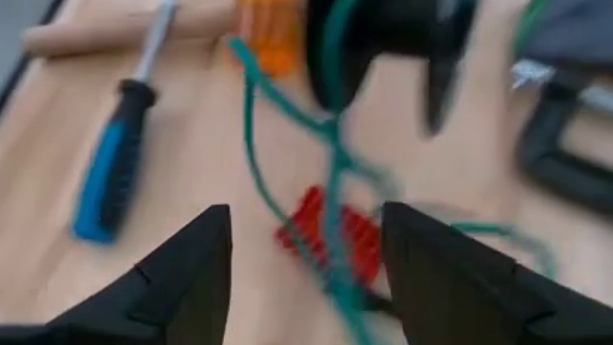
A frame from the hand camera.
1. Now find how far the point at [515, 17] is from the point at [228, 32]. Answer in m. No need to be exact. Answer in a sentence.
The point at [228, 32] and the point at [515, 17] sit about 0.22 meters from each other.
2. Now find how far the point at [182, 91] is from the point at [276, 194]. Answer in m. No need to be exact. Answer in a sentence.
The point at [276, 194] and the point at [182, 91] sit about 0.13 meters from each other.
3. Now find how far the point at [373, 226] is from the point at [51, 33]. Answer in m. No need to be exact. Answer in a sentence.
The point at [51, 33] and the point at [373, 226] sit about 0.33 meters from each other.
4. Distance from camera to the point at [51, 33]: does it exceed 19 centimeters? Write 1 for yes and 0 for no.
1
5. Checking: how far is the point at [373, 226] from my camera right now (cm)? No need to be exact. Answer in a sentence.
The camera sees the point at [373, 226] at a depth of 30 centimeters.
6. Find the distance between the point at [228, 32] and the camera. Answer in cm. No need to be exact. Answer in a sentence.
Relative to the camera, the point at [228, 32] sits at a depth of 39 centimeters.
